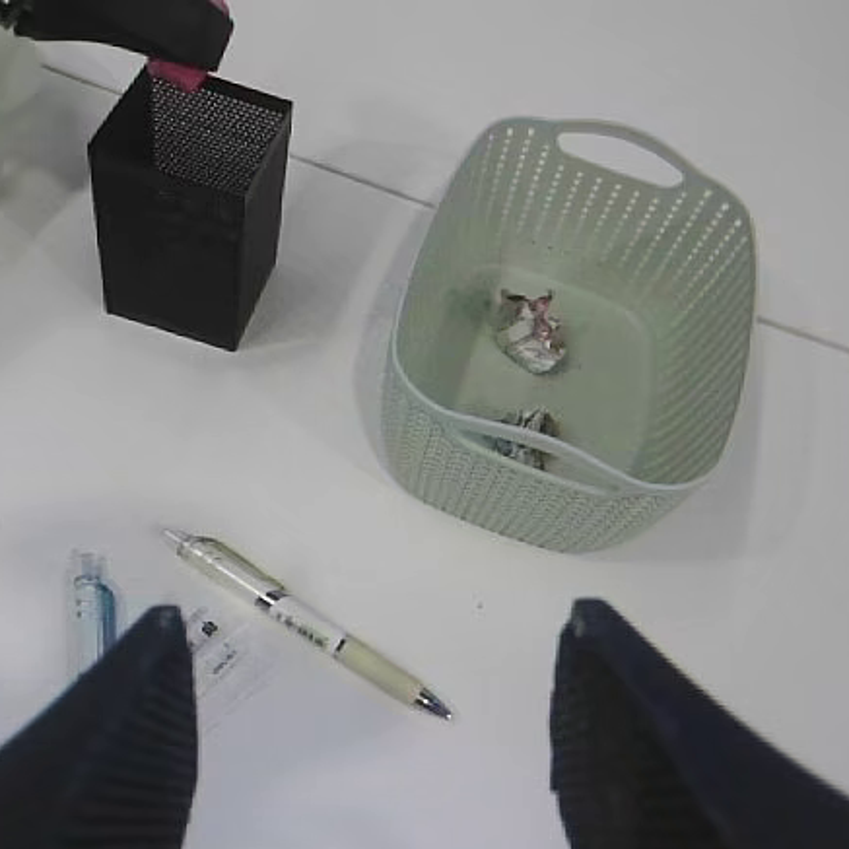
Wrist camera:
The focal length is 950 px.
Input: Forward distance along the gripper's pointing direction, fingertips to the black pen holder at pixel (185, 276)? No need to be exact.
Output: Roughly 35 centimeters ahead of the tips.
Input: Which way, and how far, should the hand shift sideways to be centered on the black pen holder at pixel (185, 276)? No need to be exact.
Output: Just about 8 centimeters to the left.
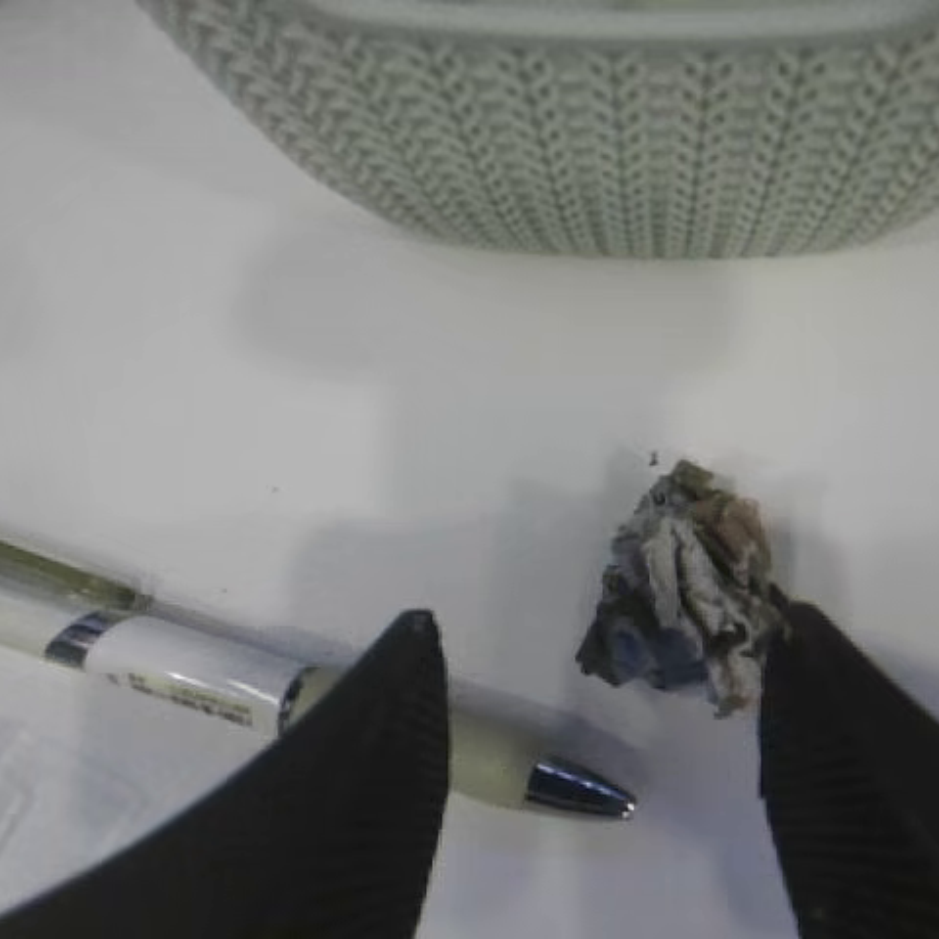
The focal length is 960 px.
Input: Forward distance along the gripper's pointing direction, fingertips to the silver pen at pixel (44, 607)? No need to be exact.
Output: Roughly 3 centimeters ahead of the tips.
Input: Which way, and how far, should the hand shift sideways to be centered on the silver pen at pixel (44, 607)? No need to be exact.
Output: Just about 9 centimeters to the left.
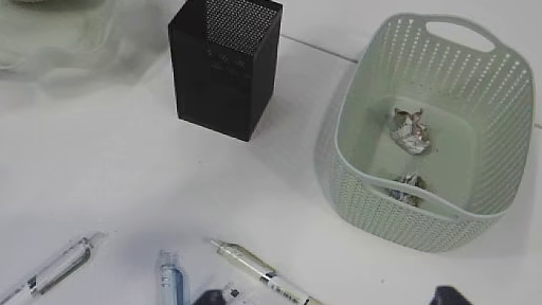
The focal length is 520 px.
Input: Forward distance along the gripper's pointing direction, fingertips to the black pen holder at pixel (224, 33)? No need to be exact.
Output: Roughly 41 centimeters ahead of the tips.
Input: Which way, and how far, should the hand shift sideways to be centered on the black pen holder at pixel (224, 33)? No need to be exact.
Output: Just about 9 centimeters to the left.
